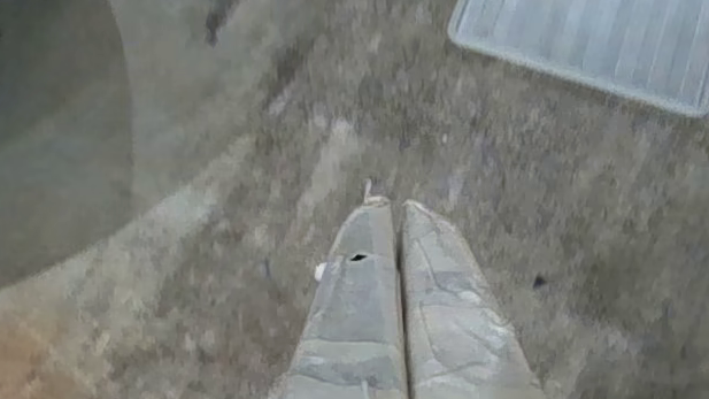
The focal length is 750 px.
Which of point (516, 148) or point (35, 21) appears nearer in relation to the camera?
point (516, 148)

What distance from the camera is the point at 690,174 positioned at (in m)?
0.72

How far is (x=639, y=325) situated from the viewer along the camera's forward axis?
0.66 metres

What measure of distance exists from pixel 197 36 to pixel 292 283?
11.16 inches

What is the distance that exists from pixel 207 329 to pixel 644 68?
495 mm

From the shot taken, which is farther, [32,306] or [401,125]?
[401,125]

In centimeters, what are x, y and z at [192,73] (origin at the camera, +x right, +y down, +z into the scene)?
(-16.5, -12.5, 75.5)

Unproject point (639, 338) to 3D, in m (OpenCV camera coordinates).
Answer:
(0.250, 0.124, 0.655)

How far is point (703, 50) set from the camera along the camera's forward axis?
0.77 metres

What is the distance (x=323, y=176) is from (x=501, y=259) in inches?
7.22

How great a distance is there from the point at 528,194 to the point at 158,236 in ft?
1.14

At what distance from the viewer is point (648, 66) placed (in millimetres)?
760

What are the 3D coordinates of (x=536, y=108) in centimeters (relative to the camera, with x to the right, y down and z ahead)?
(17.5, -8.6, 74.2)

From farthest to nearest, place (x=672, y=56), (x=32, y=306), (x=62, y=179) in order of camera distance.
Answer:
(x=672, y=56)
(x=62, y=179)
(x=32, y=306)

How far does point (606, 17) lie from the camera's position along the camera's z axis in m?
0.78

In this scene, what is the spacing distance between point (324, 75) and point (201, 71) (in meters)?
0.12

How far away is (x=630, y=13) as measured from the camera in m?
0.78

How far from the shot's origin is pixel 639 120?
73.7 cm

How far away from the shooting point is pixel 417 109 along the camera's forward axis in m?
0.74

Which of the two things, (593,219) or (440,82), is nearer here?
(593,219)

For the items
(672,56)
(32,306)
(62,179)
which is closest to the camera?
(32,306)

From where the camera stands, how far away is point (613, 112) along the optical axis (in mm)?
740

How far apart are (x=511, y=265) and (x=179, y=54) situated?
39.1 centimetres
